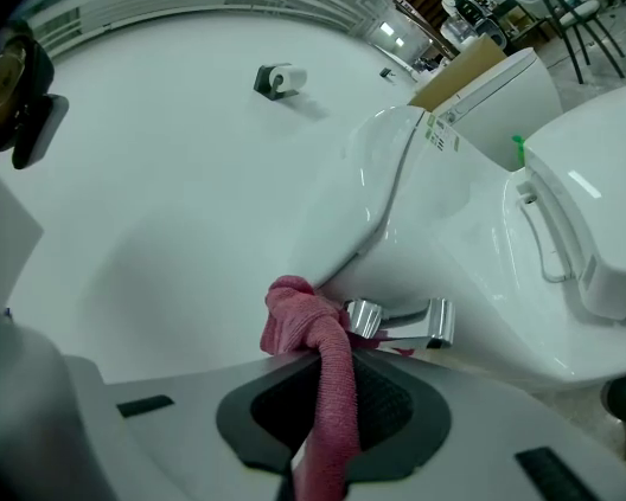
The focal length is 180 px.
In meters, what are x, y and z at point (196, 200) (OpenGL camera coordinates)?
(-0.247, 0.105, -0.346)

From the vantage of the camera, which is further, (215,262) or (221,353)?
(215,262)

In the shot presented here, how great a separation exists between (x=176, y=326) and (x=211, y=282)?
0.101 meters

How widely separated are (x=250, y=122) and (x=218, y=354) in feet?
1.948

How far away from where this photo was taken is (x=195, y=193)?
13.75 inches

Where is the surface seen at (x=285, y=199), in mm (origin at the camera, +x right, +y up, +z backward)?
(-68, 123, -428)

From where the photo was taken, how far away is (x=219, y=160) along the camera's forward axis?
1.300ft

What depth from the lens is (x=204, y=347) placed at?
0.270m

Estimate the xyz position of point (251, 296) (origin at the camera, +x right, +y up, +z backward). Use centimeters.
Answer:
(-11.7, -8.6, -33.1)

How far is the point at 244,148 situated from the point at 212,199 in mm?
176

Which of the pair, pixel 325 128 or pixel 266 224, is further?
pixel 325 128

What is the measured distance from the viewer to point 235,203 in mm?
378

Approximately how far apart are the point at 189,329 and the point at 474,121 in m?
1.209

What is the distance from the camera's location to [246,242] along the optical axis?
1.184ft

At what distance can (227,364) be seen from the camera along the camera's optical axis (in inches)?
10.75

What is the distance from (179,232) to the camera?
1.033 feet

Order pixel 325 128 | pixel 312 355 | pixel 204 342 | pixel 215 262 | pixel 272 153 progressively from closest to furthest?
pixel 312 355 < pixel 204 342 < pixel 215 262 < pixel 272 153 < pixel 325 128

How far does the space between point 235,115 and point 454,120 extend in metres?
0.910

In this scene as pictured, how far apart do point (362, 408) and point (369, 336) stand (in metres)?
0.042

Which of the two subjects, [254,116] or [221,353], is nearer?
[221,353]

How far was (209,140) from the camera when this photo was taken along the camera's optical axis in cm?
40.1

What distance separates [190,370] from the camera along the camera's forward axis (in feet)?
0.807

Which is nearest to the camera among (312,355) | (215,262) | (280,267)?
(312,355)
